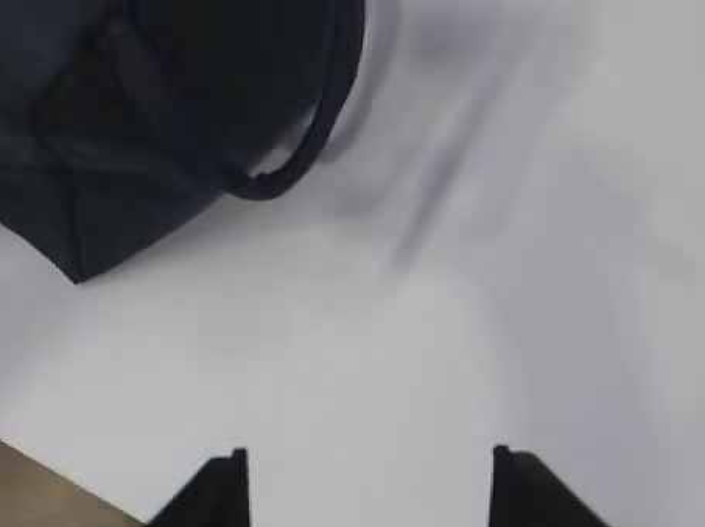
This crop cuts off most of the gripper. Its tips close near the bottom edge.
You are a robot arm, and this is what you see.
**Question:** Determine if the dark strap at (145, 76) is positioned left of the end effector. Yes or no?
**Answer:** yes

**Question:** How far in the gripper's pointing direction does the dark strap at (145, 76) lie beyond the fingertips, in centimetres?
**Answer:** About 20.1 cm, forward only.

